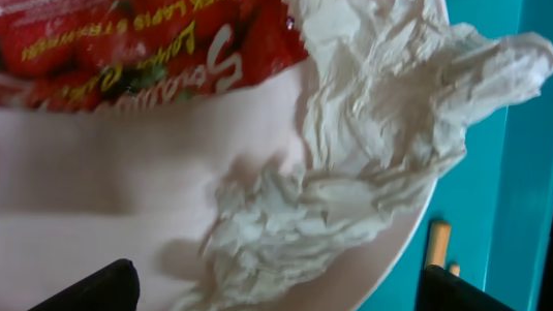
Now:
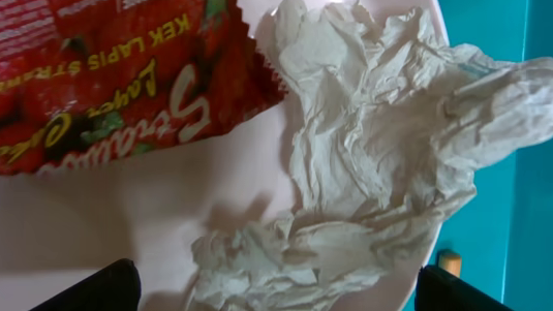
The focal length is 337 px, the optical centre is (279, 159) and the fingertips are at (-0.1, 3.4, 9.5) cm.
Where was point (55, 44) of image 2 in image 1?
[105, 6]
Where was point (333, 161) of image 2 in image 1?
[341, 126]
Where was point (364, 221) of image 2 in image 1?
[367, 180]
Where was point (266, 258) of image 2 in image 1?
[283, 200]
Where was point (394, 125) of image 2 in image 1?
[397, 94]
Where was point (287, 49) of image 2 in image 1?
[309, 19]
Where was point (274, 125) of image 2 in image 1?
[290, 92]
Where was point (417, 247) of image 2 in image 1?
[412, 202]
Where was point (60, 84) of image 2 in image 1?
[109, 40]
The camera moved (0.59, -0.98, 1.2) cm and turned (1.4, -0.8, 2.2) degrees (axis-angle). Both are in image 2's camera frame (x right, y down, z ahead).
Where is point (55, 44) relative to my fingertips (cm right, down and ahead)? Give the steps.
Same point in image 1: (105, 6)
Lens distortion: small
Corrected for the turn = (105, 6) rotated by (-1.4, 0.8, -2.2) degrees = (107, 23)
Shift in x = 107 − 55 = 52 px
Pixels from centre = 107 − 279 = -172 px
Depth = (focal length × move right − pixels from centre × move ahead) / shift = (337 × 0.59 − (-172) × 1.2) / 52 = (198.83 − (-206.4)) / 52 = 405.23 / 52 = 7.8 cm
Right of the camera = (x − centre x) × depth / focal length = (55 − 279) × 7.8 / 337 = -5.2 cm
Down from the camera = (y − centre y) × depth / focal length = (44 − 159) × 7.8 / 337 = -2.7 cm
Offset = (right, down, depth) − fingertips = (-5.2, -2.7, 7.8) − (-0.1, 3.4, 9.5) = (-5.1, -6.1, -1.7) cm
Between the fingers? no
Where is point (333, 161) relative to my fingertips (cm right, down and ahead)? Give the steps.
Same point in image 1: (341, 126)
Lens distortion: small
Corrected for the turn = (341, 126) rotated by (-1.4, 0.8, -2.2) degrees = (345, 132)
Shift in y = 132 − 161 = -29 px
Pixels from centre = 132 − 159 = -27 px
Depth = (focal length × move down − pixels from centre × move ahead) / shift = (337 × (-0.98) − (-27) × 1.2) / (-29) = (-330.26 − (-32.4)) / (-29) = -297.86 / (-29) = 10.3 cm
Right of the camera = (x − centre x) × depth / focal length = (333 − 279) × 10.3 / 337 = 1.7 cm
Down from the camera = (y − centre y) × depth / focal length = (161 − 159) × 10.3 / 337 = 0.1 cm
Offset = (right, down, depth) − fingertips = (1.7, 0.1, 10.3) − (-0.1, 3.4, 9.5) = (1.8, -3.3, 0.8) cm
Between the fingers? no
